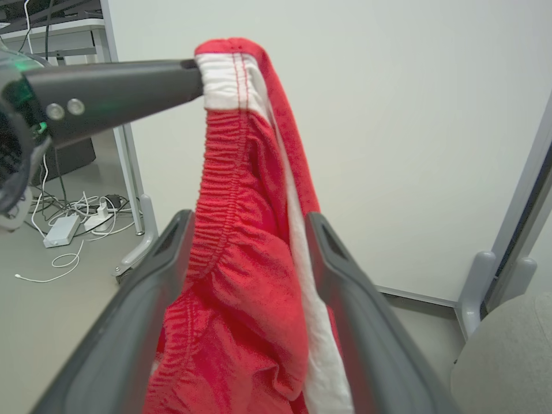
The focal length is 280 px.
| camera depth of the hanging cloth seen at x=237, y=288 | 0.12 meters |
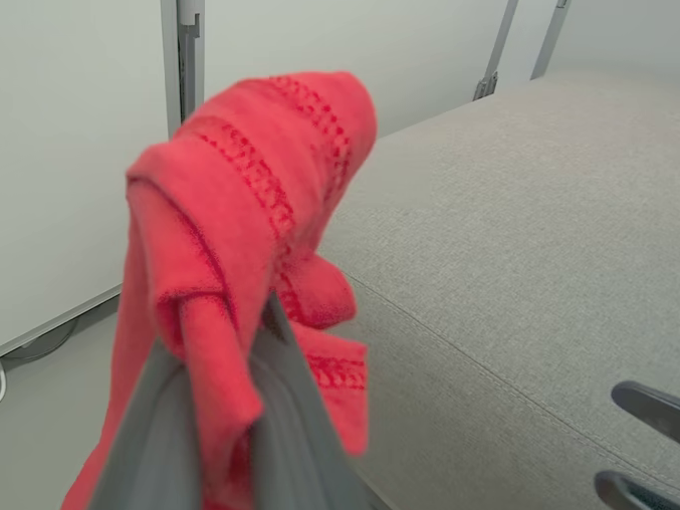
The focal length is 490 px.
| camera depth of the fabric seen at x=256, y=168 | 0.07 meters |
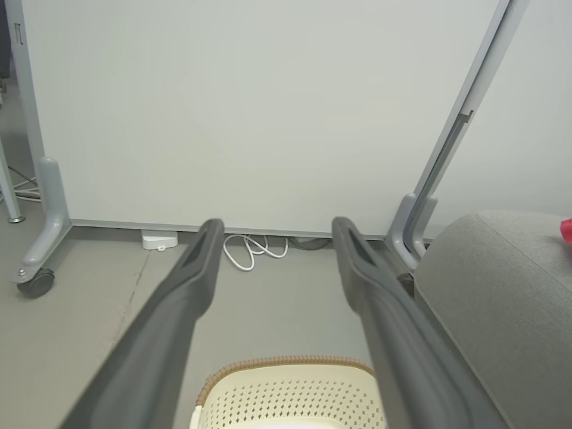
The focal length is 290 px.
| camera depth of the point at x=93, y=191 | 0.71 meters |
